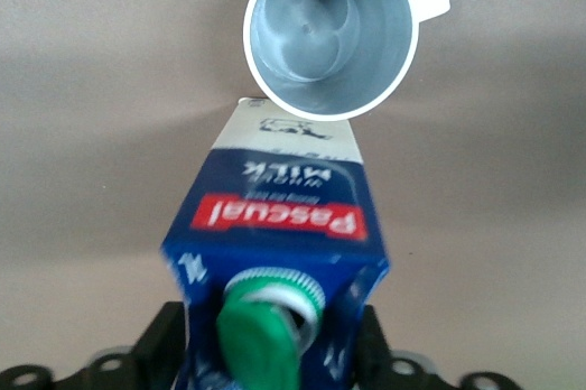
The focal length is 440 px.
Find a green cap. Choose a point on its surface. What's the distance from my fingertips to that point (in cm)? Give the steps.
Where the fingertips would meet: at (268, 339), depth ≈ 16.4 cm
Green cap: at (263, 343), depth ≈ 11.7 cm
Forward = object depth − fingertip depth = 11.7 − 16.4 = -4.7 cm
Right of the fingertips ≈ 0.2 cm
Down from the fingertips ≈ -1.7 cm
Distance = √(forward² + right² + down²) = √((-4.7)² + 0.2² + (-1.7)²) = 5.0 cm
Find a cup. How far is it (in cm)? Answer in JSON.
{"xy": [333, 14], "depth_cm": 28.6}
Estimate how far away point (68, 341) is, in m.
0.357
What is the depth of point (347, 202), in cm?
14.8
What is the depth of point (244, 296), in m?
0.119
